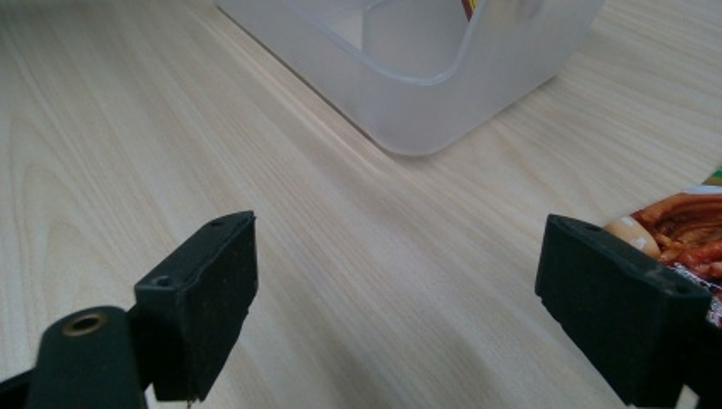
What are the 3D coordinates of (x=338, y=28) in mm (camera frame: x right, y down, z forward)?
(-15, -115, 240)

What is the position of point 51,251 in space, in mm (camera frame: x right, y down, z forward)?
(-126, 19, 150)

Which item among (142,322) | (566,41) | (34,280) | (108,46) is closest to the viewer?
(142,322)

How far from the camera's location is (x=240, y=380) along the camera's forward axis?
0.398ft

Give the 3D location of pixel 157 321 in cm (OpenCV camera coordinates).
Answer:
(-3.5, 2.0, 6.3)

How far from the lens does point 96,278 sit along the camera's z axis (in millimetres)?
142

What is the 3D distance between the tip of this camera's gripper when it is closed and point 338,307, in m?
0.042

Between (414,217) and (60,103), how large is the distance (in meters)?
0.203

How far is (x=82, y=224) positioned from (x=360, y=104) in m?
0.130

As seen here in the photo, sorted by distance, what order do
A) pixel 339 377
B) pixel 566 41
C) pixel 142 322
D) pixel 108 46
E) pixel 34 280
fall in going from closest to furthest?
pixel 142 322, pixel 339 377, pixel 34 280, pixel 566 41, pixel 108 46

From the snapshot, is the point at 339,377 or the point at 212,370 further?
the point at 339,377

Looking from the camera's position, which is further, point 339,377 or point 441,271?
point 441,271

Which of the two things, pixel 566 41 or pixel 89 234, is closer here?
pixel 89 234

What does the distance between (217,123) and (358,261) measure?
0.108m

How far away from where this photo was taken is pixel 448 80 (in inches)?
5.05

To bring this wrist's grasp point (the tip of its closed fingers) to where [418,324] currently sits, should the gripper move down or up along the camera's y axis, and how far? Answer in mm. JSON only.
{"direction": "down", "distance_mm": 36}

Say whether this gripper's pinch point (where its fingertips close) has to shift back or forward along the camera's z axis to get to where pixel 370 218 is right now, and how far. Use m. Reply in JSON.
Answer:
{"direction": "forward", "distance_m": 0.045}

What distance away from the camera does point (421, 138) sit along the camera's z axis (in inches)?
6.18

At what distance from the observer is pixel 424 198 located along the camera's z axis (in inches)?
6.43

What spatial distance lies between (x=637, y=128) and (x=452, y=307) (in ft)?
0.470

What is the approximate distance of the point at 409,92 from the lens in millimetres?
133

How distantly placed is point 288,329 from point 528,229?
0.341 ft

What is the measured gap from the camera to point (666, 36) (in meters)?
0.237

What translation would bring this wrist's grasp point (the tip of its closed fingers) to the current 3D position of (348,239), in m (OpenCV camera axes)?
(-0.014, 0.008, 0.039)

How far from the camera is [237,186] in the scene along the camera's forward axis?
6.60 inches

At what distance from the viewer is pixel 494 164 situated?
0.573 feet
